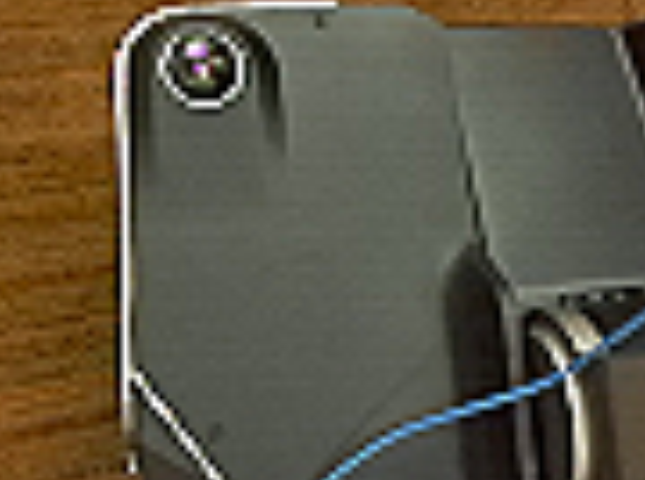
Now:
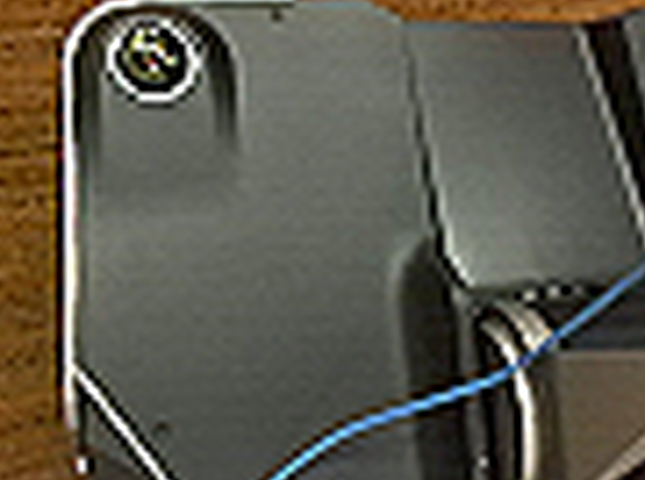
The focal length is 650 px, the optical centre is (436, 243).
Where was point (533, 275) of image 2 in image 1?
[577, 280]
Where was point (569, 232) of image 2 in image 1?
[610, 236]
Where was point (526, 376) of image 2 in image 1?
[576, 382]
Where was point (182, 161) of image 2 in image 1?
[232, 168]
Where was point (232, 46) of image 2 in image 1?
[277, 53]
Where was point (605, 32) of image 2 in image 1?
[641, 32]
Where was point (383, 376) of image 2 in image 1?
[429, 381]
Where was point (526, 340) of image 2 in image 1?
[577, 346]
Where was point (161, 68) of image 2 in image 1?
[210, 75]
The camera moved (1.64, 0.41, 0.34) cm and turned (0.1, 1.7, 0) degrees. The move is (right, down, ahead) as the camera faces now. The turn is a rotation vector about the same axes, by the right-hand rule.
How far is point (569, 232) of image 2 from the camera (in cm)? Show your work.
In image 1: (610, 236)
Lens distortion: small
Without the rotation = (610, 236) rotated by (-0.1, -1.7, 0) degrees = (589, 237)
Shift in x = 589 − 569 = 20 px
Pixels from centre = 589 − 436 = 153 px
Depth = (focal length × move right − pixels from centre × move ahead) ÷ shift = (650 × 1.64 − 153 × 0.34) ÷ 20 = (1066 − 52.02) ÷ 20 = 1013.98 ÷ 20 = 50.7 cm
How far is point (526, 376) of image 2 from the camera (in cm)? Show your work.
In image 1: (576, 382)
Lens distortion: small
Without the rotation = (576, 382) rotated by (-0.1, -1.7, 0) degrees = (556, 382)
Shift in x = 556 − 526 = 30 px
Pixels from centre = 556 − 436 = 120 px
Depth = (focal length × move right − pixels from centre × move ahead) ÷ shift = (650 × 1.64 − 120 × 0.34) ÷ 30 = (1066 − 40.8) ÷ 30 = 1025.2 ÷ 30 = 34.2 cm
